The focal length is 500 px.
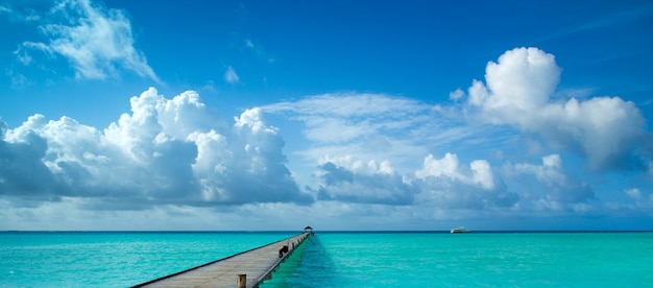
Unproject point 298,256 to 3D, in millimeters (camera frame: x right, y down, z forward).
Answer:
(-2526, 10247, 45344)

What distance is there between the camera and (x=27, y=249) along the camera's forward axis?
206 ft

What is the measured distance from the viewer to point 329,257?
46219 millimetres

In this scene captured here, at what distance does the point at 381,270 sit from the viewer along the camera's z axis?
107ft

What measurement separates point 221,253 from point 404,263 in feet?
85.2

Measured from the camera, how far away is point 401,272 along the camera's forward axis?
31.6m

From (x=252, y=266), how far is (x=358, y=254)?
87.2ft

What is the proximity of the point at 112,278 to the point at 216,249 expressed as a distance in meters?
36.7

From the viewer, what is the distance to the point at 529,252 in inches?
2133

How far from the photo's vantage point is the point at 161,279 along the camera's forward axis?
742 inches

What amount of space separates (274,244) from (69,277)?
2501 cm

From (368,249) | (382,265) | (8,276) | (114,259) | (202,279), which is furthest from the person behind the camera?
(368,249)

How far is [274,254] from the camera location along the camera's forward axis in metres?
36.0

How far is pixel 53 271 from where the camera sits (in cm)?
3266

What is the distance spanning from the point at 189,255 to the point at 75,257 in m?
11.0

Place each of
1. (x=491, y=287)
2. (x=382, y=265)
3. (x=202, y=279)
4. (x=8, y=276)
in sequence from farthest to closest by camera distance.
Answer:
1. (x=382, y=265)
2. (x=8, y=276)
3. (x=491, y=287)
4. (x=202, y=279)

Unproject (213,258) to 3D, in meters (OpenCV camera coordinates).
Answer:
(-10.88, 10.98, 47.72)

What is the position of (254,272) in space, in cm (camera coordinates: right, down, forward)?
(-330, 587, 2259)

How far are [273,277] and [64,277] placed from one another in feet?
41.8

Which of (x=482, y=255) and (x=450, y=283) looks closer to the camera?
(x=450, y=283)

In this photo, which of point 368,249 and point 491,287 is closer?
point 491,287

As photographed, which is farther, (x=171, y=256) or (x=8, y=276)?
(x=171, y=256)

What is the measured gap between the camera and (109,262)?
40562mm
